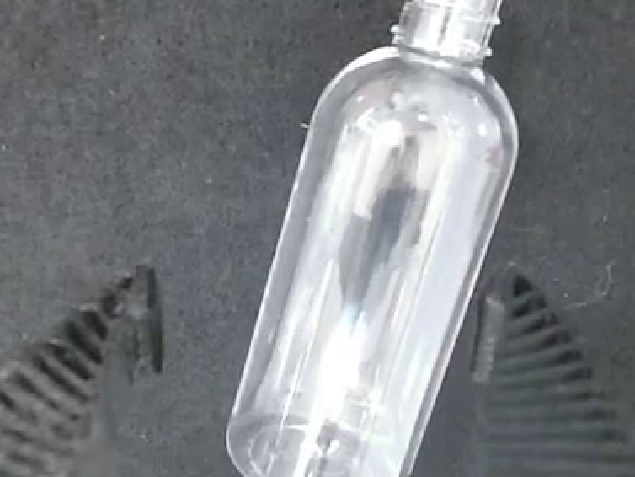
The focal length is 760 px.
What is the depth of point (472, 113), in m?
0.14
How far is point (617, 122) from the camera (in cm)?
17.5
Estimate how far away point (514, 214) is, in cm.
17.9
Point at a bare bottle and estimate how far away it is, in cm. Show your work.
Location: (384, 250)
Endpoints: (285, 213), (477, 276)
Size in pixels = sqrt((477 - 285)**2 + (276 - 213)**2) = 202 px
Actual size ~ 4.0 cm
Depth = focal length * actual size / size in pixels = 760 * 4.0 / 202 = 15.0 cm
